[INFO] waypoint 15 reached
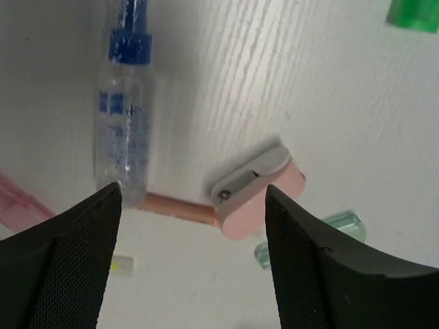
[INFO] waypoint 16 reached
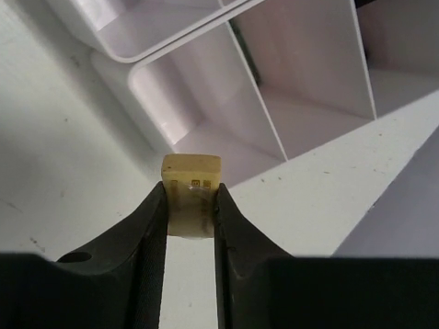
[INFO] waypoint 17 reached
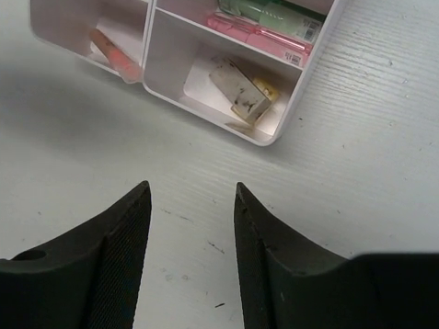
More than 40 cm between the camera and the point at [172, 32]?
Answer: no
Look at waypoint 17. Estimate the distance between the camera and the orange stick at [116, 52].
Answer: Around 23.8 cm.
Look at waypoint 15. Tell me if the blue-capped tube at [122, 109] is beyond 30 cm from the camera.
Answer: no
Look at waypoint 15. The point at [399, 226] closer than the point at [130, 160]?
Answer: no
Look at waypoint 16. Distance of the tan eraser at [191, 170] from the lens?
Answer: I'd estimate 12.9 cm.
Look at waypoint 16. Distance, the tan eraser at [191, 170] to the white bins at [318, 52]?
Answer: About 11.8 cm.
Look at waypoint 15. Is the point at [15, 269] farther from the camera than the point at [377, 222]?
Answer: no
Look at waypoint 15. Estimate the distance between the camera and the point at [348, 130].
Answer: Depth: 25.2 cm.
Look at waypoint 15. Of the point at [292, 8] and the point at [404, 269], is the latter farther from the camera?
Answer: no
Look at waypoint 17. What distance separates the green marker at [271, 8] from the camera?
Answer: It's roughly 25.9 cm from the lens.
